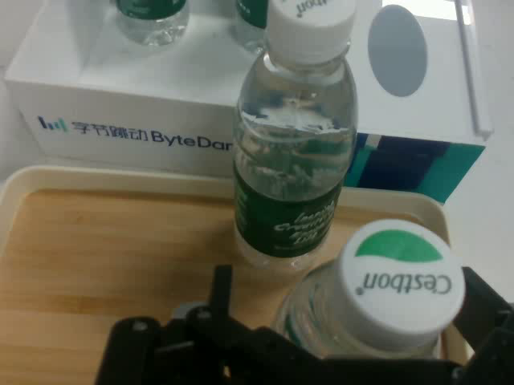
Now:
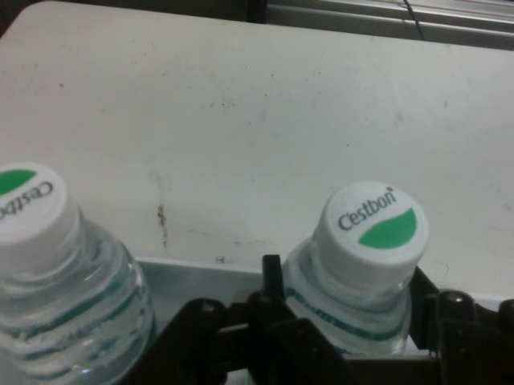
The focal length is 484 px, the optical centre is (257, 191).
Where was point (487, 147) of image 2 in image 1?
out of view
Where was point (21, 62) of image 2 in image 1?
out of view
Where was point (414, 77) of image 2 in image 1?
out of view
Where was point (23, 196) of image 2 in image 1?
out of view
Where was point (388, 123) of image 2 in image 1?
out of view
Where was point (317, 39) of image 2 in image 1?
out of view
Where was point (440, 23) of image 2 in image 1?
out of view
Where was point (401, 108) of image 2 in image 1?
out of view
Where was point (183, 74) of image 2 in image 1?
out of view
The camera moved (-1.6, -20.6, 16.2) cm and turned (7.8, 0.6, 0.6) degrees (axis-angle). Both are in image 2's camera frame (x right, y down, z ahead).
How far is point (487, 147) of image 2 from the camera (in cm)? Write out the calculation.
Match in image 1: out of view, so can't triangulate
Depth by eye ≈ 43.5 cm
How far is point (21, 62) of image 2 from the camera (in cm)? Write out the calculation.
Match in image 1: out of view, so can't triangulate
Depth by eye ≈ 48.2 cm
